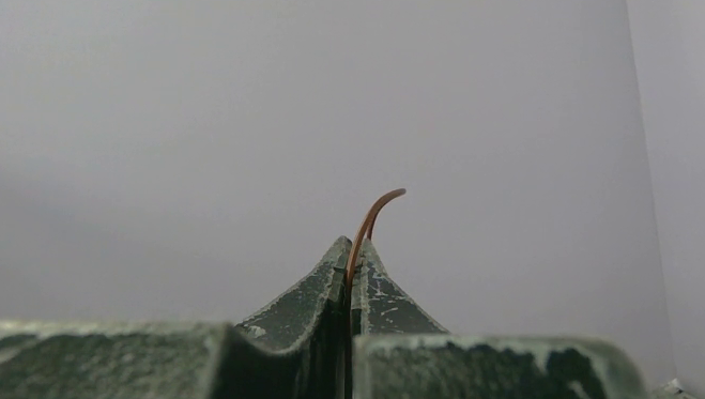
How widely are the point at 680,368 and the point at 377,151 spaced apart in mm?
867

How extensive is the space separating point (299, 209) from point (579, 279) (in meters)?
0.58

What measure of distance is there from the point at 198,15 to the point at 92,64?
0.504ft

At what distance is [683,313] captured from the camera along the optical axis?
94.7 cm

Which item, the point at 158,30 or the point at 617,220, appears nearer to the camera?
the point at 158,30

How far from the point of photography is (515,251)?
0.84 m

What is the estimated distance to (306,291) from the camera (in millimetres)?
98

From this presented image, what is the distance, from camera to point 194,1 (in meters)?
0.64

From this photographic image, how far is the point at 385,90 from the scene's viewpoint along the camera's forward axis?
73.7cm

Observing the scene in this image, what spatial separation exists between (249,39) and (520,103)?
473 mm

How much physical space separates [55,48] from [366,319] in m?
0.68

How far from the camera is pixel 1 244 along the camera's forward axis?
61.7 cm

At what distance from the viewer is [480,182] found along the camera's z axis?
806 mm

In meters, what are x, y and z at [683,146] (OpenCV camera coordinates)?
(0.624, -0.101, 0.834)

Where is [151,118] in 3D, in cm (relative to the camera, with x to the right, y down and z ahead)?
(-27.7, -11.3, 64.7)

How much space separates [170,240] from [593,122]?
77.2cm

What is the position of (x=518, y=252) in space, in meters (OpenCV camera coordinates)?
(0.310, 0.100, 0.848)

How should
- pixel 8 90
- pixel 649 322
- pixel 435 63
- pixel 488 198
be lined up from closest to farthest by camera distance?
1. pixel 8 90
2. pixel 435 63
3. pixel 488 198
4. pixel 649 322

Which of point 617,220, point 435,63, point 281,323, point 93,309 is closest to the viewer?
point 281,323

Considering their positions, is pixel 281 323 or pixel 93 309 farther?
pixel 93 309

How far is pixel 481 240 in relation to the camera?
32.38 inches

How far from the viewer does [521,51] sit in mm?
797
